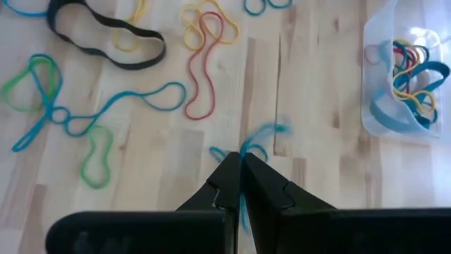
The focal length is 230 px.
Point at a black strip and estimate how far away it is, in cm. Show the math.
Position in the image: (115, 23)
Opposite edges: (95, 55), (111, 18)
Apparent span = √((111 − 95)² + (55 − 18)²) = 40 px
Real span ≈ 5.1 cm
Distance from the camera = focal length × real span / apparent span = 230 × 5.1 / 40 = 29.3 cm
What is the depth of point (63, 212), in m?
0.246
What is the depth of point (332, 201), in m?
0.279
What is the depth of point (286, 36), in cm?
31.6
